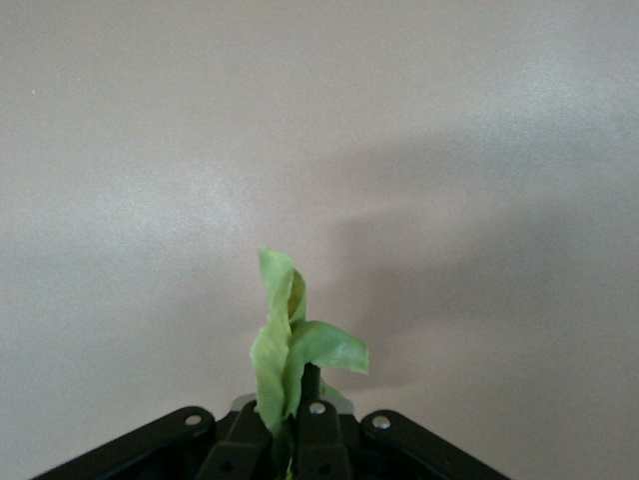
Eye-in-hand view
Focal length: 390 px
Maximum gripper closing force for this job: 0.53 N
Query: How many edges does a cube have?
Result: A cube has 12 edges.
Query: Estimate the extra distance from the camera to the spot at pixel [528, 385] compared with the lettuce at [290, 350].
Result: 12.1 centimetres
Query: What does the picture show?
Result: A black robotic gripper holds a piece of leafy green, like lettuce, in front of a plain light grey surface.
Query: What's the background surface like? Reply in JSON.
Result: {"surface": "plain, smooth, slightly shiny", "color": "light grey"}
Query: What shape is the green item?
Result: It is an irregular, upright strip that is folded and curls over to the right.
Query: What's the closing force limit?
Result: The gripper's closing force is limited to 0.53 N.
